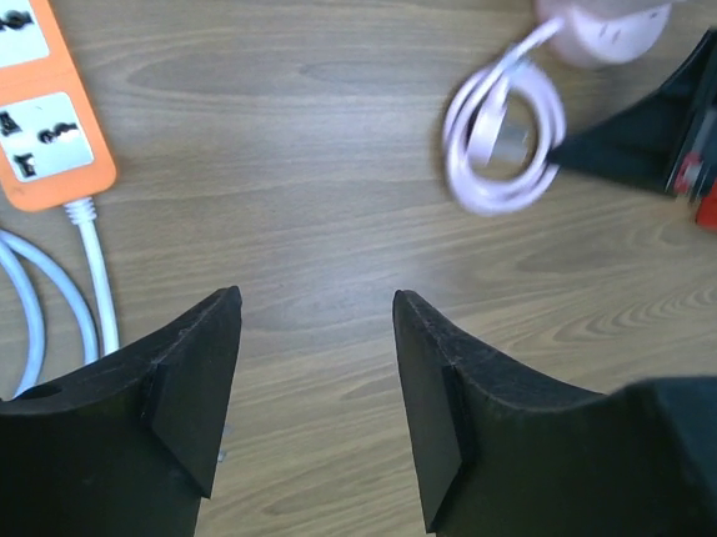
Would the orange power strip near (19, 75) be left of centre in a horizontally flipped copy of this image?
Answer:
no
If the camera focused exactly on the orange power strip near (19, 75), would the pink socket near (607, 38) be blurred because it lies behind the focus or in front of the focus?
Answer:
behind the focus
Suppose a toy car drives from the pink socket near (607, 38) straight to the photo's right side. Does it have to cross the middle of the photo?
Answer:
no
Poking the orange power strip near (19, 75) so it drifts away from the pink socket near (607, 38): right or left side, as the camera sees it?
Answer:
right
